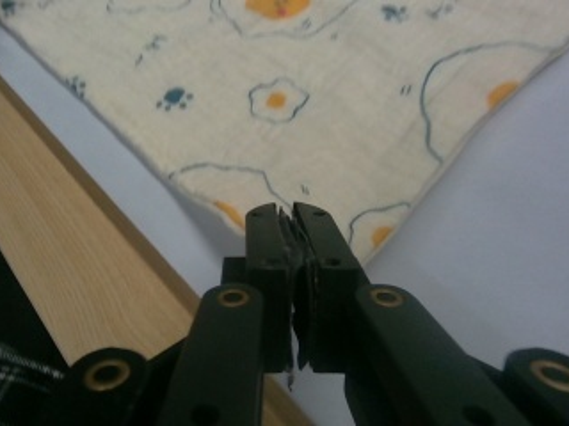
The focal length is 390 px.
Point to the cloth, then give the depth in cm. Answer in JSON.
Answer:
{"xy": [320, 107], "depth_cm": 17.0}

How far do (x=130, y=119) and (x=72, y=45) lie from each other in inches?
3.15

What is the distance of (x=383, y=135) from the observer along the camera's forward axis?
0.537 ft

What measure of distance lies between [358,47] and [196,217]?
0.382 feet

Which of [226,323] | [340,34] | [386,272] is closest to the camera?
[226,323]

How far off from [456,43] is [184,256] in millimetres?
161

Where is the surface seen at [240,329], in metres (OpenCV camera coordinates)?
(-0.007, 0.019, 0.062)

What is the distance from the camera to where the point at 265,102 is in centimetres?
17.3

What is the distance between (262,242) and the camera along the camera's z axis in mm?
86

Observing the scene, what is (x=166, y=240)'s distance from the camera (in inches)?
5.87

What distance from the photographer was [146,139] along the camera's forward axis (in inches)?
6.73

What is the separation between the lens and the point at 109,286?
154 mm

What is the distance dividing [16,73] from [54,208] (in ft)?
0.305

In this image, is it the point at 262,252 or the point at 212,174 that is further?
the point at 212,174

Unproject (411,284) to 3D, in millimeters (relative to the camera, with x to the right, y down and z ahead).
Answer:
(45, 26, 141)

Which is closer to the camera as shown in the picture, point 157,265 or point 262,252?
point 262,252

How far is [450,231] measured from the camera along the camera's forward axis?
0.150m

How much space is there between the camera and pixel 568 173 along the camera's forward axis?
159 mm
